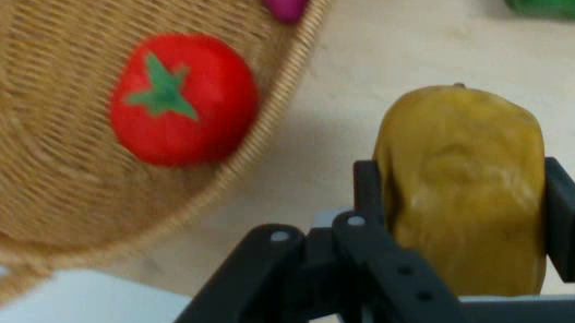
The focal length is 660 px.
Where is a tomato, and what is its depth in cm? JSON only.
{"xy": [186, 97], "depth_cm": 33.7}
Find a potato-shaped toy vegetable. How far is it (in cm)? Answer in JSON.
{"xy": [459, 156], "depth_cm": 17.6}
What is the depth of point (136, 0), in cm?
42.4
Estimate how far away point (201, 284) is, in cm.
39.9
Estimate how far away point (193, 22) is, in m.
0.42
